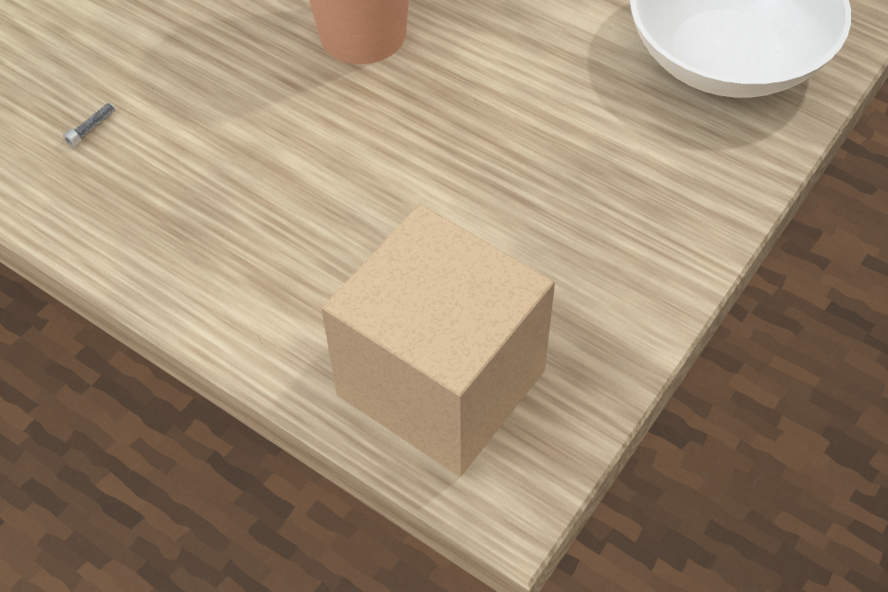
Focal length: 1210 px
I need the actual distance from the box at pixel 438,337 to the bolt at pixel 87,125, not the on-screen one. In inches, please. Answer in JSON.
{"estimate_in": 10.7}
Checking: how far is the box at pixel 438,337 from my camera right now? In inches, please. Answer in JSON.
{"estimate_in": 19.6}
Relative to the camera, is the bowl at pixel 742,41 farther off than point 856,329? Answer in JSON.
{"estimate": false}
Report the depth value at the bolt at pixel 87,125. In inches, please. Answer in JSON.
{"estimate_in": 25.8}
